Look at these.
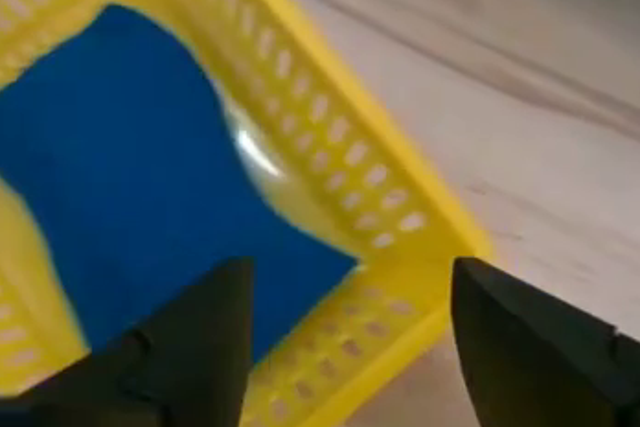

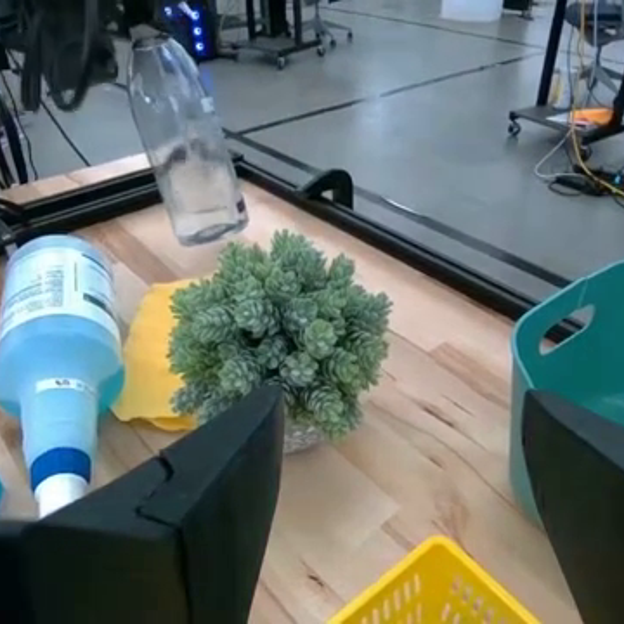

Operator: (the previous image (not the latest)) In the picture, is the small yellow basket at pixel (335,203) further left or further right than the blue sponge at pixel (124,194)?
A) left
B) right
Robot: B)
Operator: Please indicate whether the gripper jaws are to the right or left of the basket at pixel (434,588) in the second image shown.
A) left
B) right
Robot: A)
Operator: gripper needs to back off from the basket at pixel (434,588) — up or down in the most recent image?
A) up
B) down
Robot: A)
